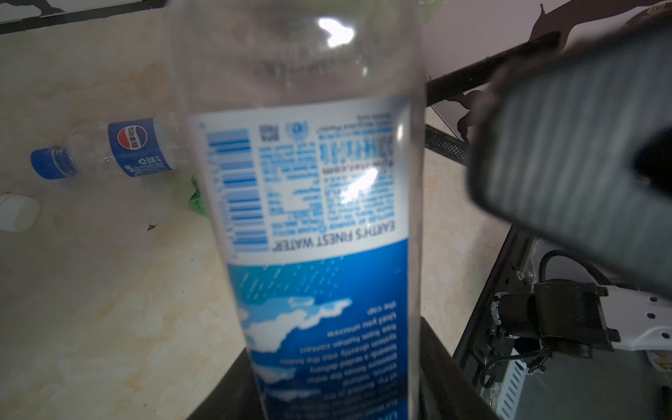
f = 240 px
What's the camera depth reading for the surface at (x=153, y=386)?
around 0.234 m
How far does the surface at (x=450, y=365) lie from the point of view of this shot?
around 0.068 m
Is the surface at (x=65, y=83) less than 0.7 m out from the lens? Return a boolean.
true
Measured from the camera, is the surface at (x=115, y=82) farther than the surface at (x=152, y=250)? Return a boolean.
true
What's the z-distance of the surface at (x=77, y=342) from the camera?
around 0.226 m
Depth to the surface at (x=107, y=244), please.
around 0.257 m
